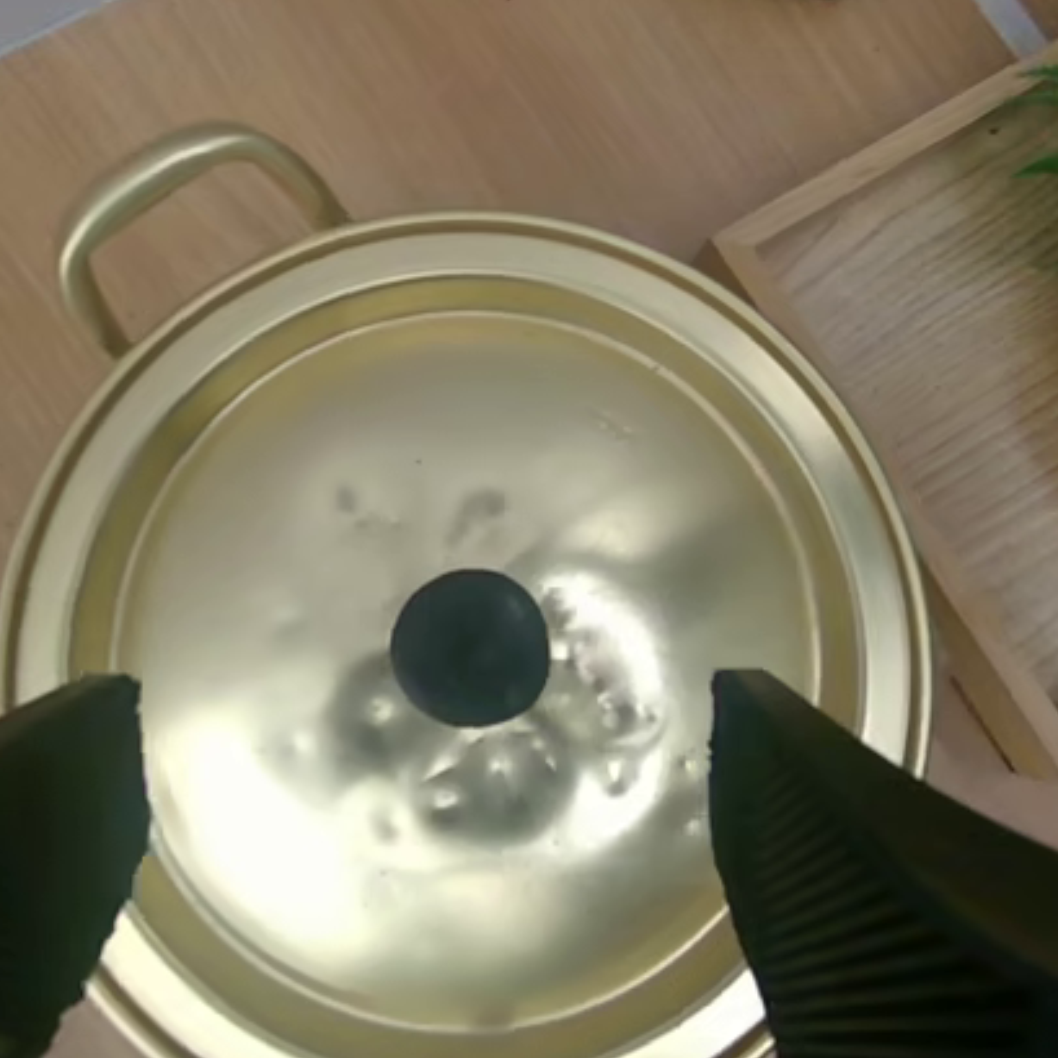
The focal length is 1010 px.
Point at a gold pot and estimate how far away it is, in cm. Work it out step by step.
Position in the image: (386, 891)
Edge pixels: (12, 569), (927, 725)
Apparent size = sqrt((927 - 12)^2 + (725 - 569)^2) = 928 px
Actual size: about 17.2 cm
Distance = focal length * actual size / apparent size = 1010 * 17.2 / 928 = 18.7 cm
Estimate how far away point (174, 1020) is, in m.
0.170
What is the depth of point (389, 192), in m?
0.278
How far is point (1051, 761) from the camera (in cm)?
24.6
